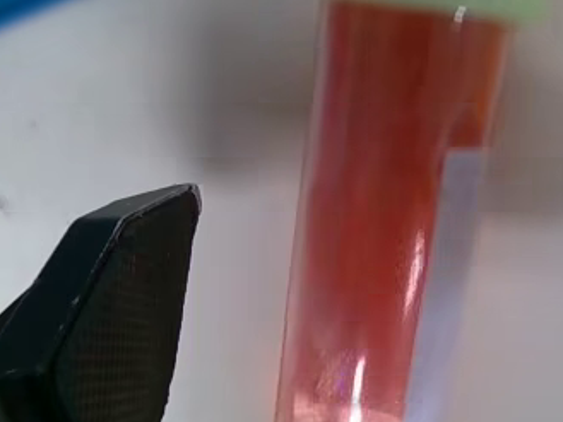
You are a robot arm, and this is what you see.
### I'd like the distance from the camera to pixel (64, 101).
Roughly 130 mm.

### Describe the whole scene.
A shiny red tube-shaped object with a pale green end at the top and a whitish strip along its right side lies on or stands against a pale surface. A black gripper finger with a textured pad reaches in from the lower left. A bit of something blue shows in the top left corner, and much of the view is blurry.

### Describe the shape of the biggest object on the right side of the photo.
Long and cylindrical.

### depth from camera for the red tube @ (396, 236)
95 mm from the camera.

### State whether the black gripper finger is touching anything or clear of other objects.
Clear of other objects.

